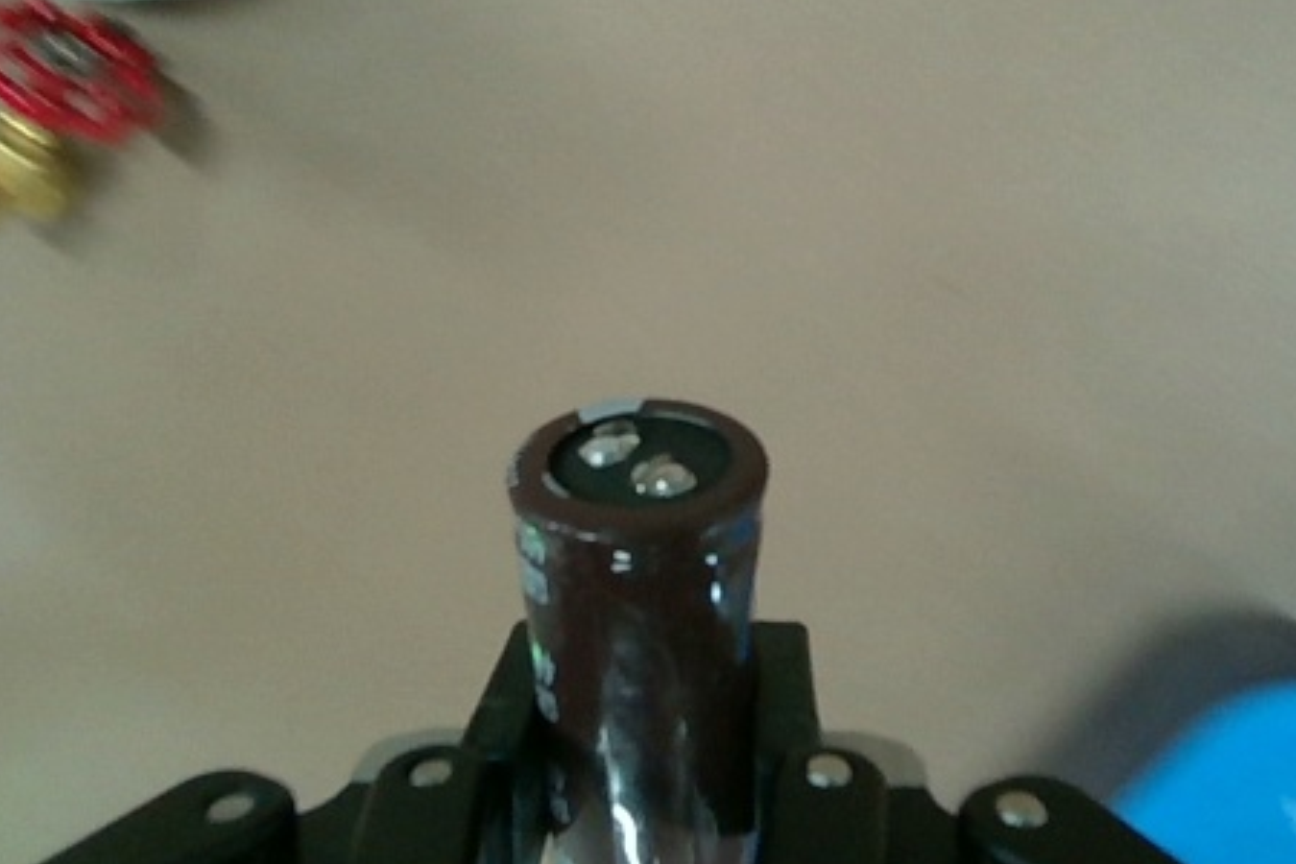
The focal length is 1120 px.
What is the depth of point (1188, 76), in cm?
29.3
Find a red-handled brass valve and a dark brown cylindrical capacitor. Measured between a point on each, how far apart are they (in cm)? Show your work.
Red-handled brass valve: pixel (67, 76), depth ≈ 31.2 cm
Dark brown cylindrical capacitor: pixel (637, 493), depth ≈ 12.3 cm
Offset across the image ≈ 19.5 cm
Depth offset = 31.2 - 12.3 = 18.9 cm
Distance = √(offset across the image² + depth offset²) = √(19.5² + 18.9²) = 27.2 cm
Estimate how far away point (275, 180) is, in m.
0.345
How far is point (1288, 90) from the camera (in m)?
0.290
